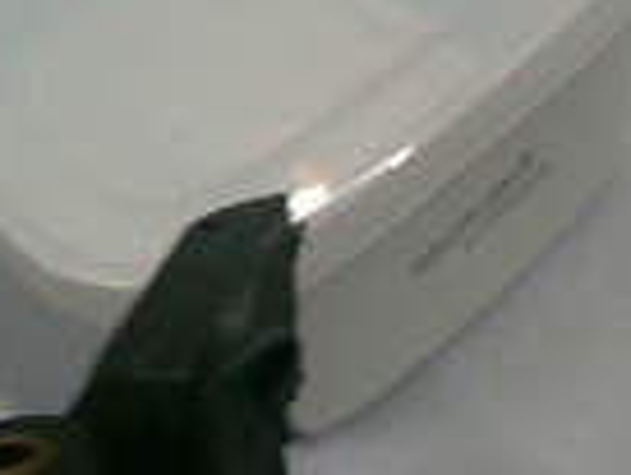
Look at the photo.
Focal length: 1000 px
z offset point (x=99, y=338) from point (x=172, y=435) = 5.1 inches
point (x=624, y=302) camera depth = 6.9 inches
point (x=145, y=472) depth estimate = 2.7 inches
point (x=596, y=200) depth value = 7.4 inches
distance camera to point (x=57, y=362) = 7.7 inches
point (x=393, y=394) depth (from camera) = 7.0 inches
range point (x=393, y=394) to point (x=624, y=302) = 1.7 inches
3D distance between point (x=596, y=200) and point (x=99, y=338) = 3.9 inches
